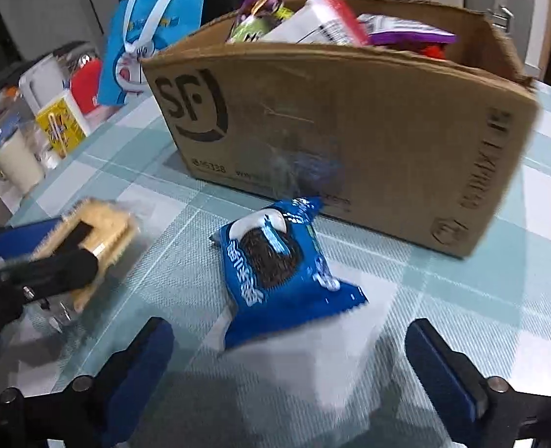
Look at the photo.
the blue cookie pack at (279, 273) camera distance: 13.2 centimeters
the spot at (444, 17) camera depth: 16.2 centimeters
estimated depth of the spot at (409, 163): 11.9 centimeters
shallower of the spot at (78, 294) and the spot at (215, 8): The spot at (78, 294)
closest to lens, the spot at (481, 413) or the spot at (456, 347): The spot at (481, 413)
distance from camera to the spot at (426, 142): 10.7 centimeters
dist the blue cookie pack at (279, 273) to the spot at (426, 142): 8.4 centimeters
